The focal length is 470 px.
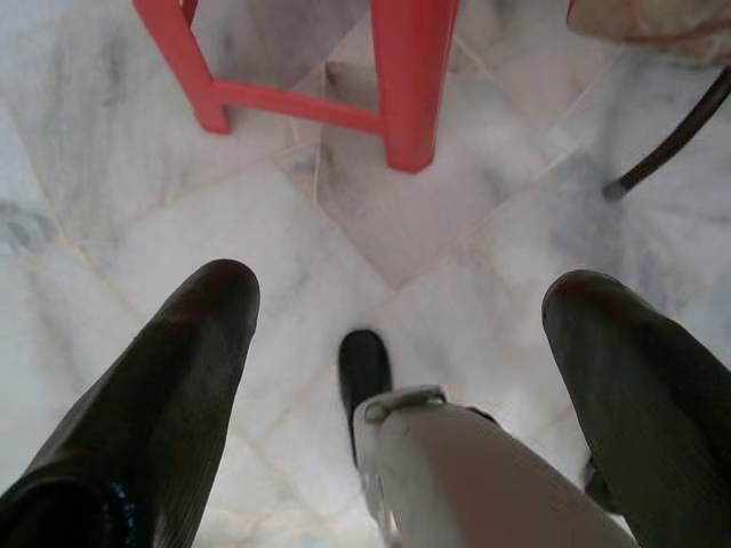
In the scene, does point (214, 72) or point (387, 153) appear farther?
point (214, 72)

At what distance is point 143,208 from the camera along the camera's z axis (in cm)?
65.4

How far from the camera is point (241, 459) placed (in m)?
0.629

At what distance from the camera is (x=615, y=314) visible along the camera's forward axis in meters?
0.084

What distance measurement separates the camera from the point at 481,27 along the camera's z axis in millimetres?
664

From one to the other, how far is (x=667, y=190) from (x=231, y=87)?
60.5cm

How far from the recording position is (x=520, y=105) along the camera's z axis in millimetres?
657

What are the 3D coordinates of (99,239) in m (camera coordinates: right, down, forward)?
(-0.372, -0.050, 0.653)

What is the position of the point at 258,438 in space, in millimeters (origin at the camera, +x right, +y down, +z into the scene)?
(-142, 225, 630)

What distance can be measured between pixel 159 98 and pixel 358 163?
30.3 centimetres

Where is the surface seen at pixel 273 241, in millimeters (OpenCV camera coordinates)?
(-124, -46, 647)

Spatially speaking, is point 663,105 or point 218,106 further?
point 663,105

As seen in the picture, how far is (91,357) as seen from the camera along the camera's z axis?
2.114 ft

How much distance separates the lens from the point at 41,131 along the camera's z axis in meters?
0.666

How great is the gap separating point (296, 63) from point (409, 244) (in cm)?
30.9

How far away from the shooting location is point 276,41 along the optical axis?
66.5cm

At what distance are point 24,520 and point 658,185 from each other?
762mm

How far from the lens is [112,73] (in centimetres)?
66.9

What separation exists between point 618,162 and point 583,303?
663mm
